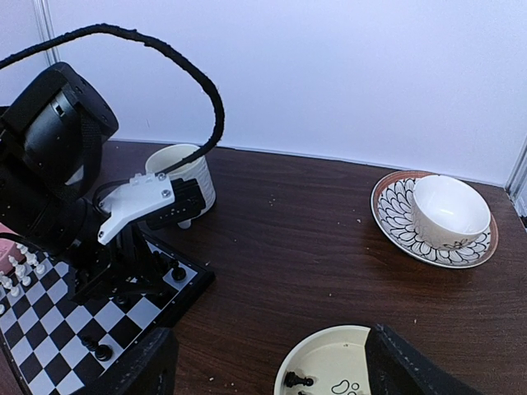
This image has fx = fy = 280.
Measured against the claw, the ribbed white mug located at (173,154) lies left.
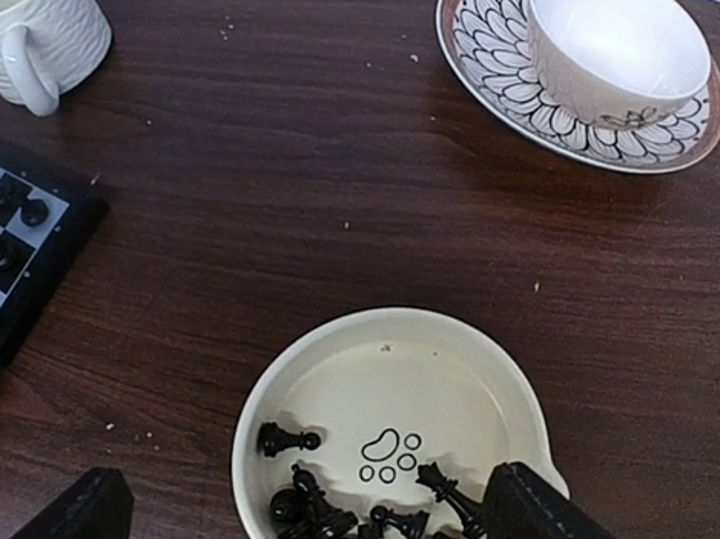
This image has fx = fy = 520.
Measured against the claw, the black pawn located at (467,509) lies right.
